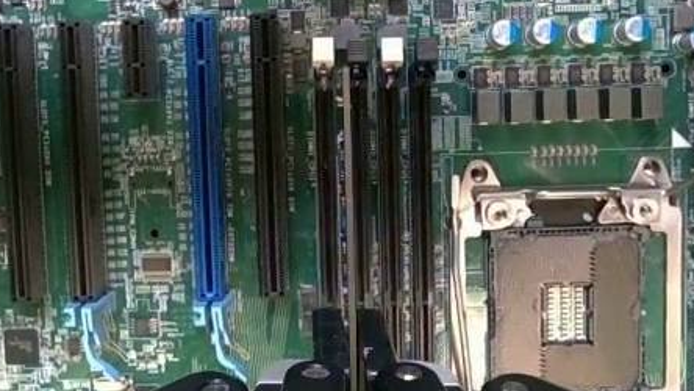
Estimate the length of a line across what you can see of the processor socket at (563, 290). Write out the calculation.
Actual size ≈ 7.8 cm
Edges: (449, 290), (683, 290)
Apparent size = 683 - 449 = 234 px
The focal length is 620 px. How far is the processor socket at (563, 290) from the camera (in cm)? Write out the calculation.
Distance from the camera = focal length * actual size / apparent size = 620 * 7.8 / 234 = 20.7 cm
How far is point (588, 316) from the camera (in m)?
0.201
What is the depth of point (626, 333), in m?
0.201
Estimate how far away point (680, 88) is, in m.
0.198
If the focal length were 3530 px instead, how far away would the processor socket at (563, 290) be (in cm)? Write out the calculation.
Distance from the camera = focal length * actual size / apparent size = 3530 * 7.8 / 234 = 117.7 cm
